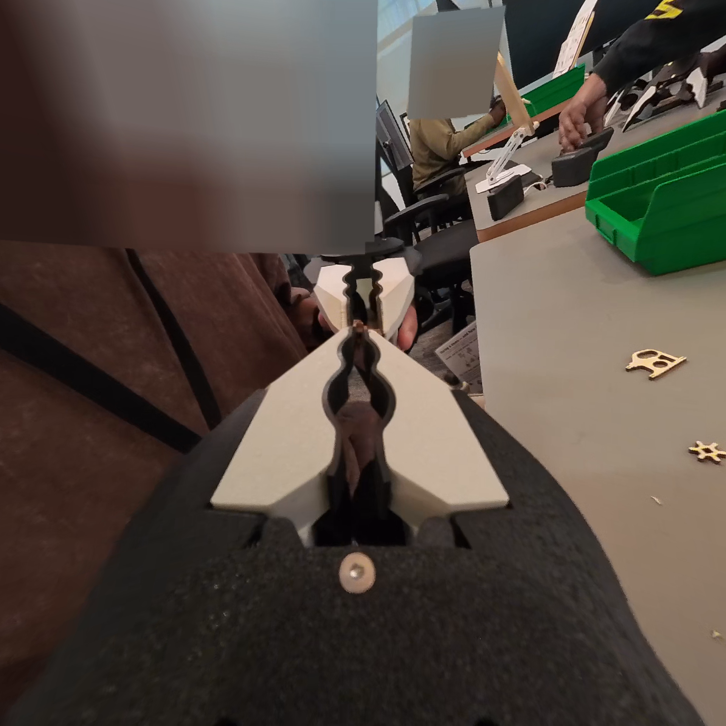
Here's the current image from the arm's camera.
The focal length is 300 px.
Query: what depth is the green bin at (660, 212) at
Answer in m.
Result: It's 0.302 meters away.
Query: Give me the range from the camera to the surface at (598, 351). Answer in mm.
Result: I'd say 296 millimeters.
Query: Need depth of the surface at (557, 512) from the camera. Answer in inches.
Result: About 2.4 inches.
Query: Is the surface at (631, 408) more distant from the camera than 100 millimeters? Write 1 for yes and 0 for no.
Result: 1
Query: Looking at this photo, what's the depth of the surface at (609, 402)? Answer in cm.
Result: 24.8 centimeters or so.
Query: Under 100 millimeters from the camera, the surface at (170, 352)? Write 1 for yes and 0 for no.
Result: 0
